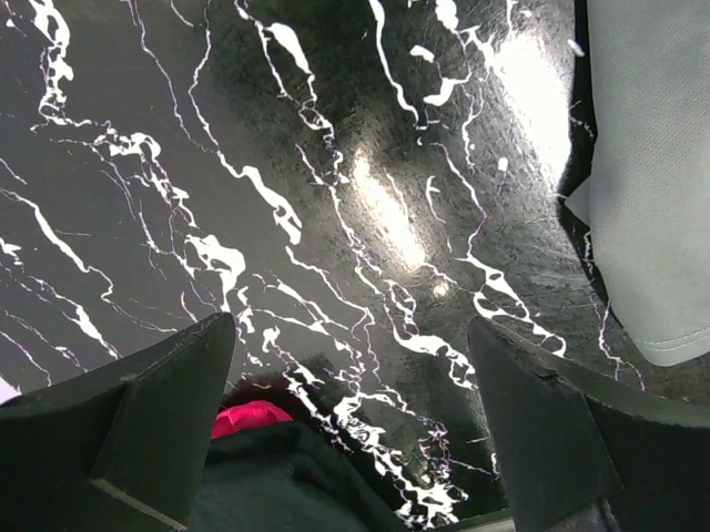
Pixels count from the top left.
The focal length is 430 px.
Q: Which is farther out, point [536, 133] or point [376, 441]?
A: Point [376, 441], by depth.
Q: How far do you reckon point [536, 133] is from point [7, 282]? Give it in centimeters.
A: 36 cm or so.
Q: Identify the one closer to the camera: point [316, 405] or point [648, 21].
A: Point [648, 21], I think.
